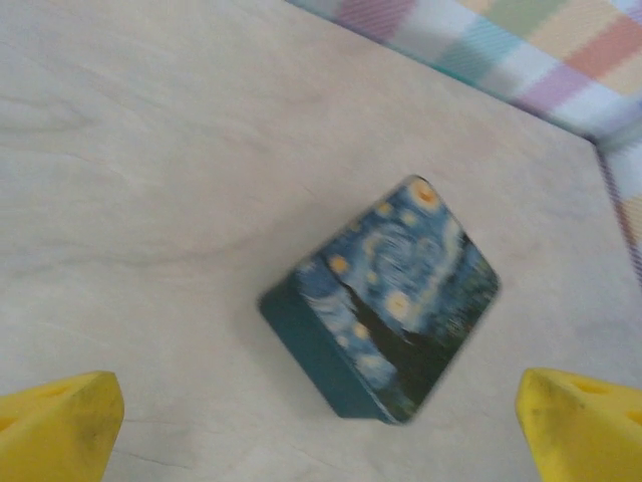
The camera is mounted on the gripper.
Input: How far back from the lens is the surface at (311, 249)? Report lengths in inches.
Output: I'd say 14.2 in.
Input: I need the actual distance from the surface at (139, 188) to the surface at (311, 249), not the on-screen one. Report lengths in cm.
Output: About 15.2 cm apart.
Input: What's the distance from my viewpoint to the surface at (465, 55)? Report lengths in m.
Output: Roughly 0.575 m.
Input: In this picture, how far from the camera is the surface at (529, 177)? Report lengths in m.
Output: The camera is 0.584 m from the surface at (529, 177).
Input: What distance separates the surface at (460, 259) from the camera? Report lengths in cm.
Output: Roughly 33.6 cm.
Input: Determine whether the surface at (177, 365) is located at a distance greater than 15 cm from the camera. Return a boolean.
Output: True
